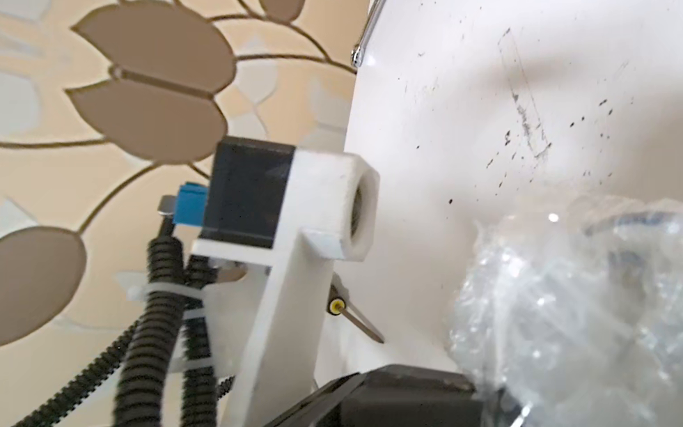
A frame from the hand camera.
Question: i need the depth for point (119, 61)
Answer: 56.5 cm

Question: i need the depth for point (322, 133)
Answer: 63.1 cm

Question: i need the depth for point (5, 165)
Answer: 56.0 cm

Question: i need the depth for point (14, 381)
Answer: 60.1 cm

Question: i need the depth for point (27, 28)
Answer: 54.3 cm

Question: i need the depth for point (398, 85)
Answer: 39.2 cm

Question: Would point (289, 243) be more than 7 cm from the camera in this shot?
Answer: yes

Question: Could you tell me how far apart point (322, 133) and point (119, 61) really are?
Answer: 21.5 cm

